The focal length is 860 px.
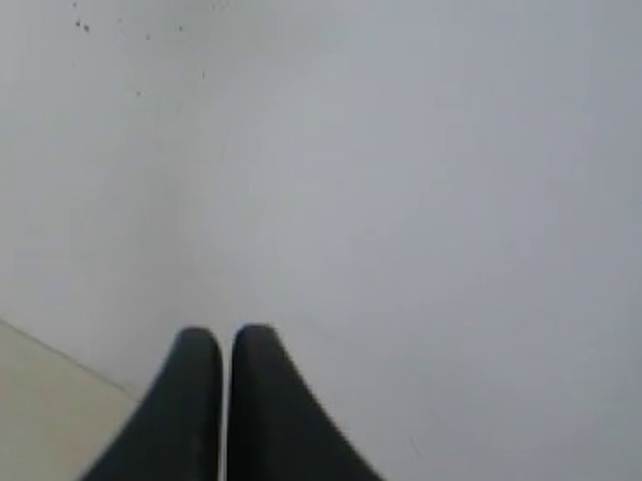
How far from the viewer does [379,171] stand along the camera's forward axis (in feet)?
2.12

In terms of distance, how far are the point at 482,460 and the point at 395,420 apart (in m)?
0.07

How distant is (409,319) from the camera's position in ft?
2.21

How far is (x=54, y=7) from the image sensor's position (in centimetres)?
70.9

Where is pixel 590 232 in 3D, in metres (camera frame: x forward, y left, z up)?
(0.601, -0.179, 0.007)

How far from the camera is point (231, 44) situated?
65.7 centimetres

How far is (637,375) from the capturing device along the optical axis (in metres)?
0.62

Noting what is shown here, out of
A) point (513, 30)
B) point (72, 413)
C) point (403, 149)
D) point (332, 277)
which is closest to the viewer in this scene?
point (513, 30)

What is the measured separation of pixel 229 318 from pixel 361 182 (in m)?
0.18

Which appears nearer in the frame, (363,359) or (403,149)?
(403,149)

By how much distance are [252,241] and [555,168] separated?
246 millimetres

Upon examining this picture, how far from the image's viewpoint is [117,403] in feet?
2.58

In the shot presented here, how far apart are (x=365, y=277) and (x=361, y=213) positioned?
5.2 cm

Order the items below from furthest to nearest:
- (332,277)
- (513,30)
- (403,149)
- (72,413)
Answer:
(72,413), (332,277), (403,149), (513,30)

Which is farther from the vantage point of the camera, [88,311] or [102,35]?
[88,311]

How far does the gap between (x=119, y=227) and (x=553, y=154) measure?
1.231 feet

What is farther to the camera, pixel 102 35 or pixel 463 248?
pixel 102 35

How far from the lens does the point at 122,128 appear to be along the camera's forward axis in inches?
28.40

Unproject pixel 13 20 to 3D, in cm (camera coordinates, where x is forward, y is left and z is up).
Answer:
(72.9, 27.3, 19.5)

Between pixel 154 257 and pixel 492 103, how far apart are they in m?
0.33

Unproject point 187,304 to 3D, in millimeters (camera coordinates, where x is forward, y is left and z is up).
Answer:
(753, 117, -56)

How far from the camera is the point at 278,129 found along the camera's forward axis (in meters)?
0.67

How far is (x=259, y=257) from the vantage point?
2.327 ft
